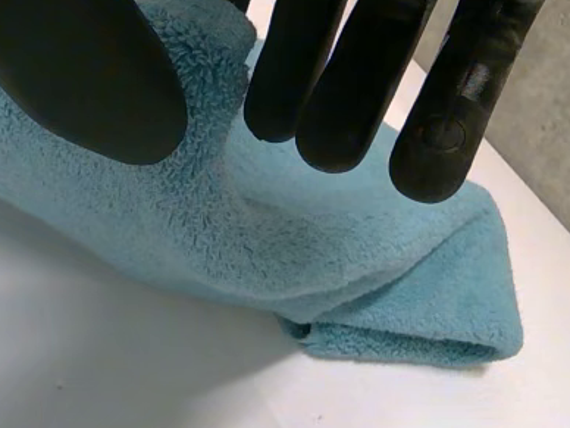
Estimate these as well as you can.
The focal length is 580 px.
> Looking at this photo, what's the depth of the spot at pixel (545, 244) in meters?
approximately 0.609 m
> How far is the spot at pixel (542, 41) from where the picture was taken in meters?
approximately 0.659 m
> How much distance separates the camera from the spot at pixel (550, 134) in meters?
approximately 0.671 m
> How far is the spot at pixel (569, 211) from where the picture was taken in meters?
approximately 0.671 m
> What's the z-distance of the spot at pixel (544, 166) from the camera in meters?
approximately 0.679 m
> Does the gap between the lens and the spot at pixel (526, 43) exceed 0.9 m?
nope
